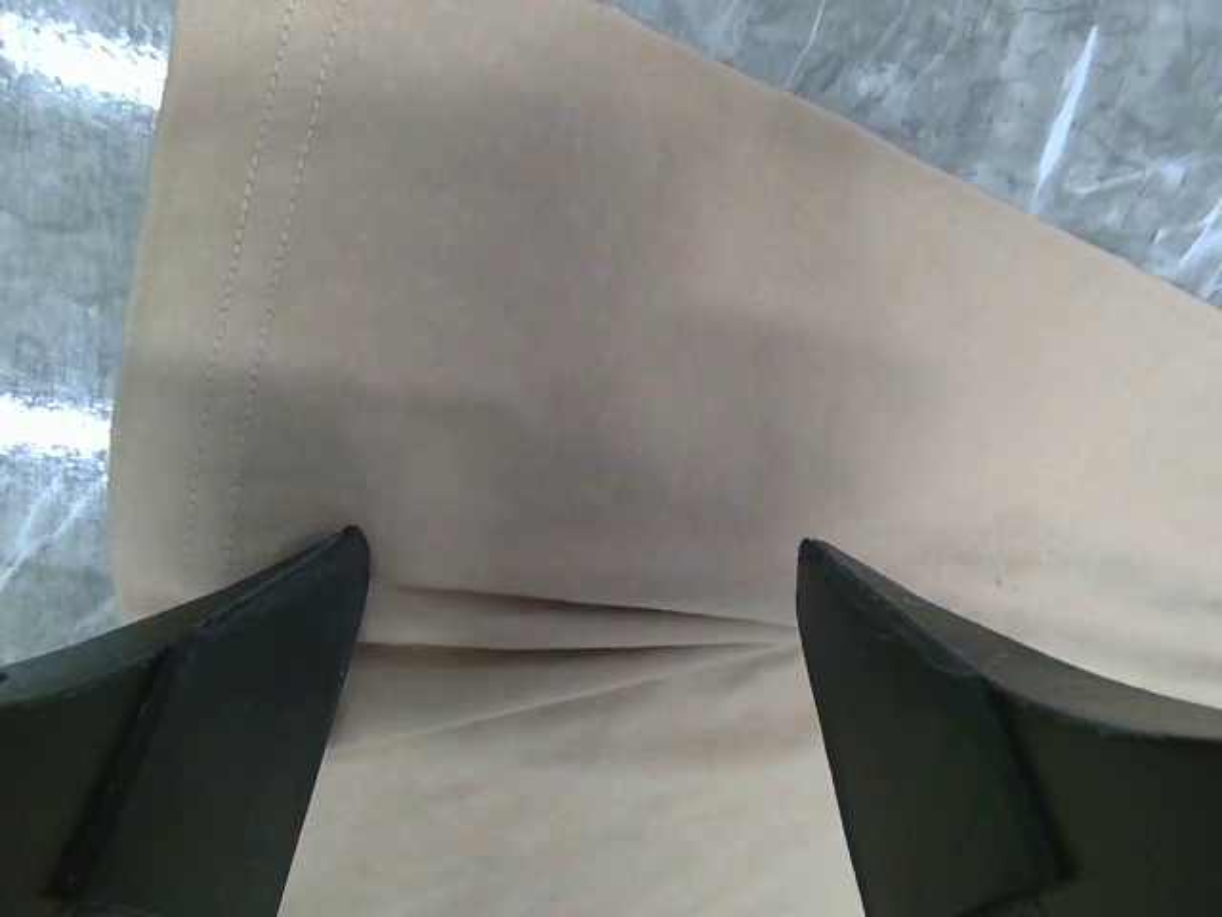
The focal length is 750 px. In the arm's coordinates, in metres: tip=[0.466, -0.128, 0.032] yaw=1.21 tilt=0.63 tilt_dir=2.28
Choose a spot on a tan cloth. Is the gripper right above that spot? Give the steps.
Tan cloth: pixel (516, 291)
Going straight down, the gripper lands at: (558, 522)
Gap right in the image ≈ -0.008 m
Gap up in the image ≈ 0.049 m
Image right, in the arm's axes = (cos(yaw), sin(yaw)) = (cos(1.21), sin(1.21)) = (0.353, 0.936)
Image up, in the arm's axes = (-sin(yaw), cos(yaw)) = (-0.936, 0.353)
Move = gap right × image right + gap up × image up = -0.008 × (0.353, 0.936) + 0.049 × (-0.936, 0.353) = (-0.049, 0.010) m
Goal = tip + move = (0.466, -0.128) + (-0.049, 0.010) = (0.417, -0.118) m
Distance to move = √((-0.049)² + 0.010²) = 0.050 m
Lined up (within 0.02 m)? 0.050 ≥ 0.02, so no
